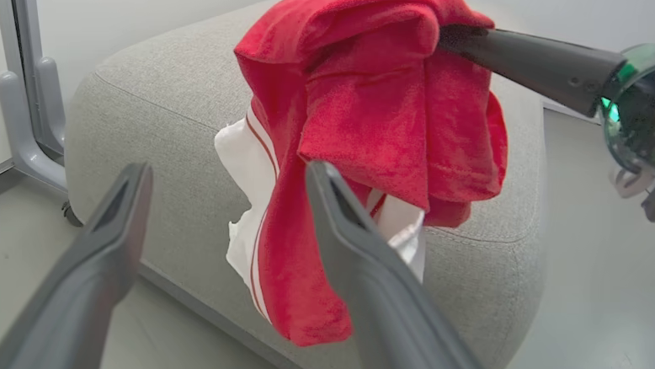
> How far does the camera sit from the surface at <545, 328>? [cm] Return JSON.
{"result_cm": 78.0}
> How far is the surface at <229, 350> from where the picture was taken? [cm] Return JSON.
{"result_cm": 58.7}
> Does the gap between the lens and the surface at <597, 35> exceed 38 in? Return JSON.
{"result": true}
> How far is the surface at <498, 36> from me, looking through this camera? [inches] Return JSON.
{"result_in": 7.2}
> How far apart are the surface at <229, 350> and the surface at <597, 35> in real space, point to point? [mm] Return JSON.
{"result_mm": 1269}
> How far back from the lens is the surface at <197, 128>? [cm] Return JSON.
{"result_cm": 40.8}
